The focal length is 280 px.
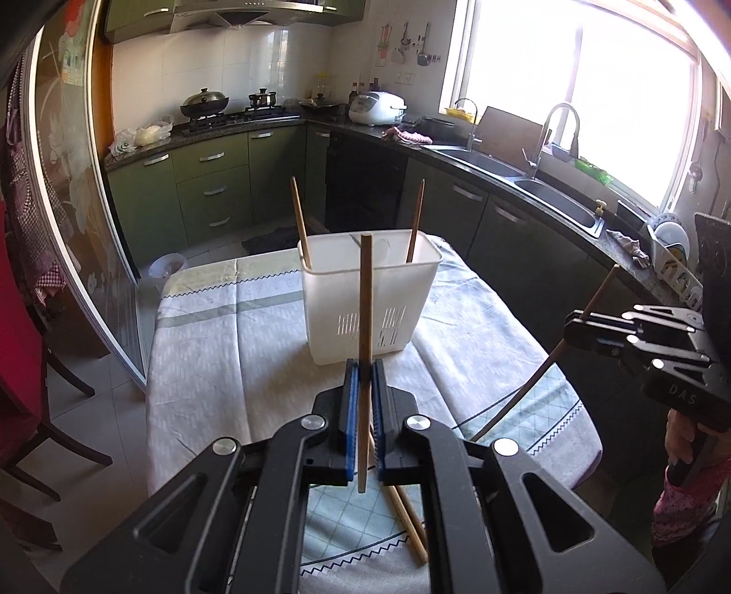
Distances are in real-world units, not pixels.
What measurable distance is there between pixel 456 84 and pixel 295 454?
6.264 feet

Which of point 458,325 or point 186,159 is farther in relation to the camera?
point 186,159

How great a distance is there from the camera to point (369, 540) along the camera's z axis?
204 millimetres

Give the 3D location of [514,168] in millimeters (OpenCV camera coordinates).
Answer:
(733, -634, 1117)

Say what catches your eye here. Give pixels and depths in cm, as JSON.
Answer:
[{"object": "sink", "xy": [558, 201], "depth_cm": 95.5}, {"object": "rice cooker", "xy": [377, 109], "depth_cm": 130.1}, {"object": "table cloth", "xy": [229, 347], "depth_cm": 35.7}, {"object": "white plastic utensil holder", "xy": [396, 293], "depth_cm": 29.5}]

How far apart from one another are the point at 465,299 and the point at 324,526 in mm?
419

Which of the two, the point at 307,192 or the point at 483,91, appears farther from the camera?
the point at 307,192

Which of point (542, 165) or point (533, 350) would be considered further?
point (542, 165)

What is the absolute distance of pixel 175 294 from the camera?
41.4cm

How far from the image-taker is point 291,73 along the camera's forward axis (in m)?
1.62

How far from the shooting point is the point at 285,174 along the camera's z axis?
1.69 meters

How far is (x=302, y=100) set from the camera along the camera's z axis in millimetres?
1584

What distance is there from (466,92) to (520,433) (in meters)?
1.78

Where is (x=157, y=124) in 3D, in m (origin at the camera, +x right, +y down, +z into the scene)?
(-1.298, -1.104, 1.157)

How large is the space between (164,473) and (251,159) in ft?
5.58

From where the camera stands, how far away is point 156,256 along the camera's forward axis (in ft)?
4.64

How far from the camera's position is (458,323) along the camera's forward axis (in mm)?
441

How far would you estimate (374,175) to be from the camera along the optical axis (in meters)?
1.27
